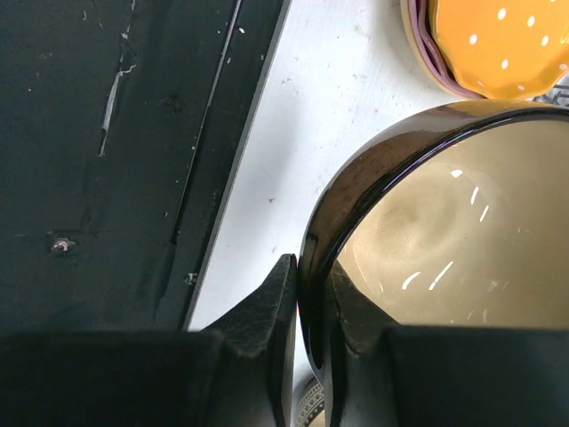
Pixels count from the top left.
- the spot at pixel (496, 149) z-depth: 147mm
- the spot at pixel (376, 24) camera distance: 310mm
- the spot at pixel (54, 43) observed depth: 241mm
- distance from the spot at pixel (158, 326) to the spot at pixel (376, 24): 323mm
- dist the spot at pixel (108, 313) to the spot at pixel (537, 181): 321mm
